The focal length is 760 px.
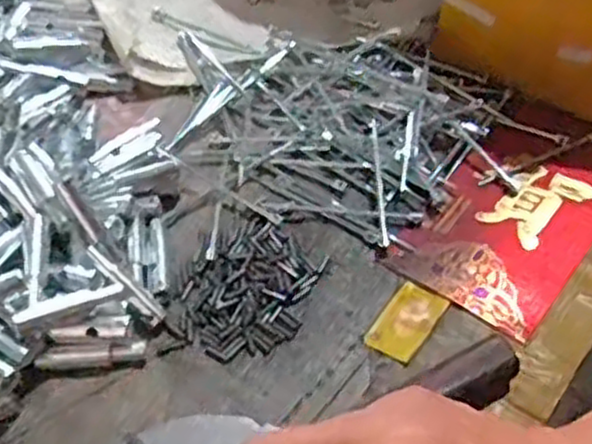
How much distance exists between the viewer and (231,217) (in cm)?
41.9

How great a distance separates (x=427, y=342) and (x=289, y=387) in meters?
0.07

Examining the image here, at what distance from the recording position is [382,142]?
0.45 metres

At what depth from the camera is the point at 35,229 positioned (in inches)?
14.69

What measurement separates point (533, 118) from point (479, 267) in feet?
0.48

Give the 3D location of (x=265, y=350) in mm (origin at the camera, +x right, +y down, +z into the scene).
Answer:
(-14, 61, 361)

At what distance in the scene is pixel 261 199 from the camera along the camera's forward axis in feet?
1.39

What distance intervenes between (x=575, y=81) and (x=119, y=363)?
311mm

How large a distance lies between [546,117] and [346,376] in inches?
9.27

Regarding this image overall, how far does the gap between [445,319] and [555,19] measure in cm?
18.9

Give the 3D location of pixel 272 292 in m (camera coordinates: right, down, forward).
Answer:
(-0.012, 0.035, 0.377)

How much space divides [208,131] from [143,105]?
4.9cm

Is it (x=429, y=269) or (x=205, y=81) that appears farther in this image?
(x=205, y=81)

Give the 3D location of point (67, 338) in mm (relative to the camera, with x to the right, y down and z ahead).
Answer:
(-105, 53, 352)

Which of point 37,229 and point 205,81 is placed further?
point 205,81

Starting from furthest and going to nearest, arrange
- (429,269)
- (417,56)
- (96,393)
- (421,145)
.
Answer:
(417,56) → (421,145) → (429,269) → (96,393)

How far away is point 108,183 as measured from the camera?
0.41m

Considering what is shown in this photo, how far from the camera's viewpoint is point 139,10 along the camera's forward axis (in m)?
0.53

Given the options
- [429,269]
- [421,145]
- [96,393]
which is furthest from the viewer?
[421,145]

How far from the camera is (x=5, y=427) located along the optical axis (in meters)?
0.34

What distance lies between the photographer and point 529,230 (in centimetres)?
41.0

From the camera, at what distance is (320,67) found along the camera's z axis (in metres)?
0.47
